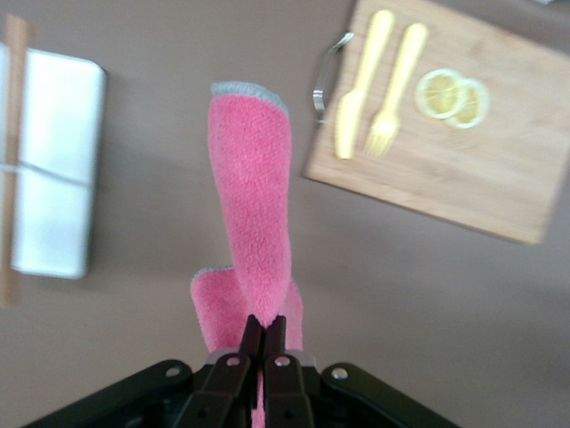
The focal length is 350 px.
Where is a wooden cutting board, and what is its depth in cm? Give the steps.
Pixel: (490, 177)
Edge pixels: (423, 212), (481, 21)
Size in pixels = sqrt((481 - 423)^2 + (212 - 21)^2) = 200 px
Physical size ≈ 24.3 cm
Distance = focal length * physical size / size in pixels = 350 * 24.3 / 200 = 42.5 cm
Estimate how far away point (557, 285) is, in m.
0.490
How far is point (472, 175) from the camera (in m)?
0.439
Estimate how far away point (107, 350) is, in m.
0.418
